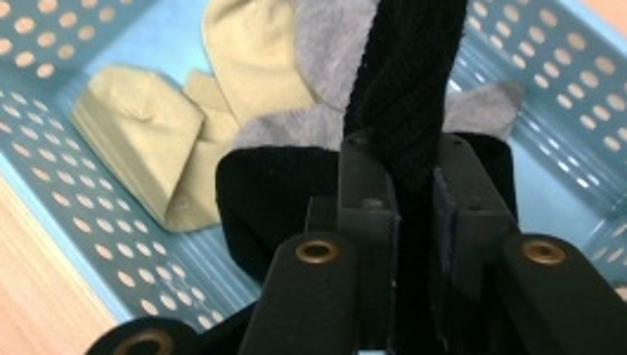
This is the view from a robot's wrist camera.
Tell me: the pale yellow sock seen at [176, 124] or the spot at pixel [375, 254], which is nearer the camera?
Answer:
spot at pixel [375, 254]
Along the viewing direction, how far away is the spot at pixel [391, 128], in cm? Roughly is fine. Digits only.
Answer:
9
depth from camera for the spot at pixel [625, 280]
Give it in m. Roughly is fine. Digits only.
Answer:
0.19
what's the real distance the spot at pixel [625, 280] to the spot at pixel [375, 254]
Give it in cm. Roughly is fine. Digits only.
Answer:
16
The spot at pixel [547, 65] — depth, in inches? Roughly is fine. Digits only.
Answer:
9
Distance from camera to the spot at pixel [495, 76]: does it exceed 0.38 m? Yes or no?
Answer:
no
